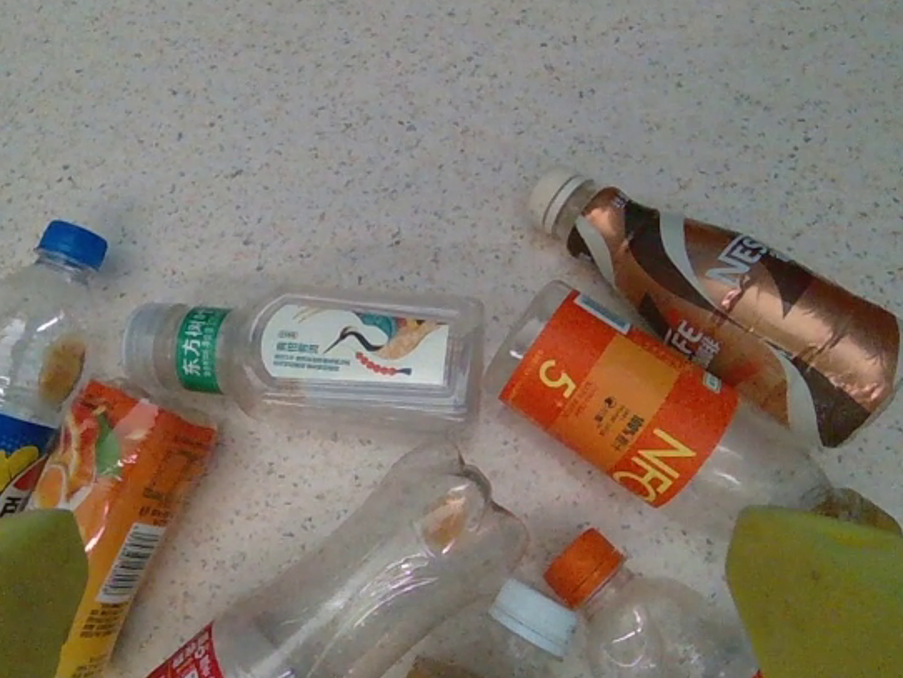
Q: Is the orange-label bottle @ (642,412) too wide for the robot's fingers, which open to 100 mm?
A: no
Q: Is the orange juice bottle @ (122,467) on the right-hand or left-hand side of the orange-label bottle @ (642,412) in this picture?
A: left
